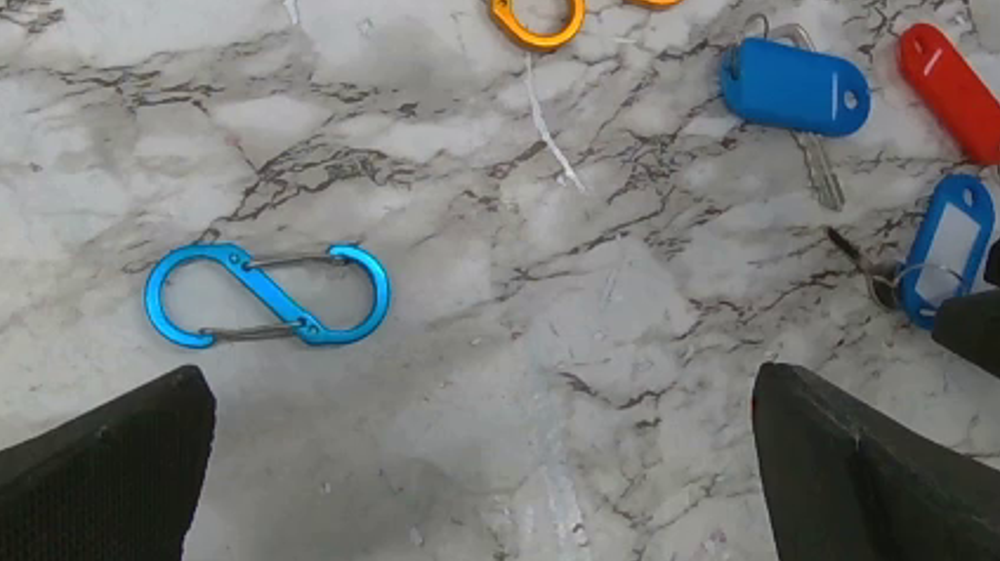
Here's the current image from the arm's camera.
Input: Which direction, right or left, would a robot push the blue tag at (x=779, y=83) to get it to the red-tagged key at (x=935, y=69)?
a: right b: left
Output: a
Input: Quick check: is the blue tag too wide for fingers that open to 1 centimetre?
a: No b: Yes
Output: b
